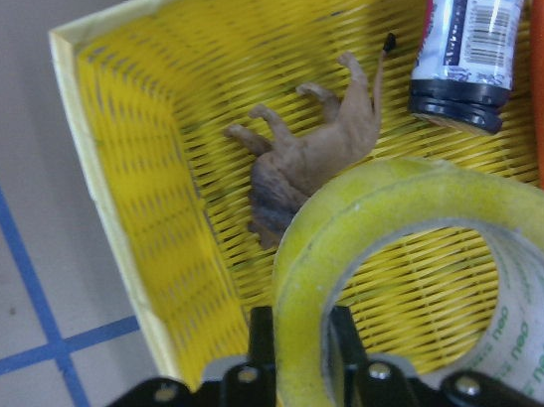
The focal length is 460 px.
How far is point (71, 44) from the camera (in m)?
0.221
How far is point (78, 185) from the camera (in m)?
0.285
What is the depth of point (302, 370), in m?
0.141
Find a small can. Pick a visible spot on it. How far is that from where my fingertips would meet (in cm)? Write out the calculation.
Where the fingertips would meet: at (299, 335), depth ≈ 16.0 cm
Small can: at (467, 29), depth ≈ 22.2 cm
Ahead = object depth − fingertip depth = 22.2 − 16.0 = 6.2 cm
Right of the fingertips ≈ 8.5 cm
Down from the fingertips ≈ -12.5 cm
Straight-line distance = √(ahead² + right² + down²) = √(6.2² + 8.5² + (-12.5)²) = 16.3 cm
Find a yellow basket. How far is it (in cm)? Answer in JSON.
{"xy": [124, 219], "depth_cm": 22.4}
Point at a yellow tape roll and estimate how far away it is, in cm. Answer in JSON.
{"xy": [413, 268], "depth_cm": 27.6}
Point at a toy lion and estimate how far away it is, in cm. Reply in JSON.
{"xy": [314, 150], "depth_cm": 24.2}
